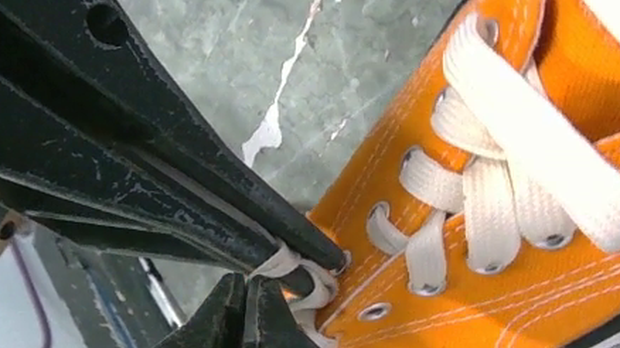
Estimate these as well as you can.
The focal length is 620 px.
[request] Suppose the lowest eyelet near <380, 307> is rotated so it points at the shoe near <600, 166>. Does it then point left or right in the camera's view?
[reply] right
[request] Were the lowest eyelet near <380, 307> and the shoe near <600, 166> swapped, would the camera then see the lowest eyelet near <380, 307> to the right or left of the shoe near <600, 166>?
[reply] right
